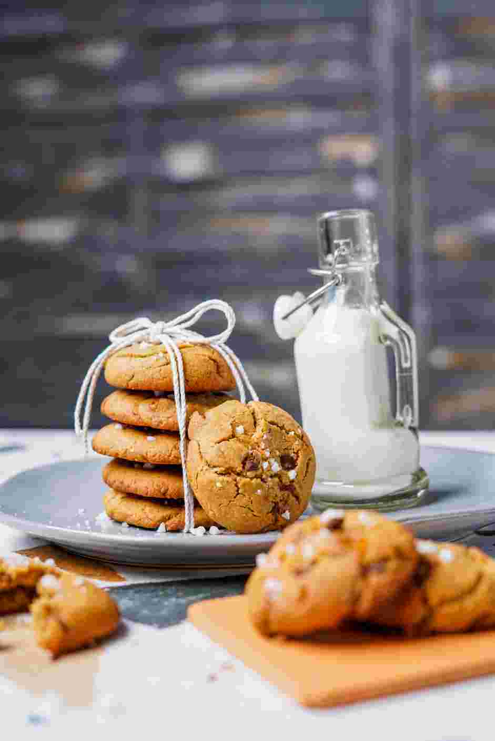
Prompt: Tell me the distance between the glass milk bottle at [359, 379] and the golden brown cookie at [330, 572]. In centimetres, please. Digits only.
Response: 22.9

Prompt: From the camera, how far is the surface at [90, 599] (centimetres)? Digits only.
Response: 58.5

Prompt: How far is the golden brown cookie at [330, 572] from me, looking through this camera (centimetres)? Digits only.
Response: 54.7

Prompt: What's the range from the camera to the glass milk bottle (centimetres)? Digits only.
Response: 76.4

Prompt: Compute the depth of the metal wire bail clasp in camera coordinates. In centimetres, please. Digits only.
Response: 78.6

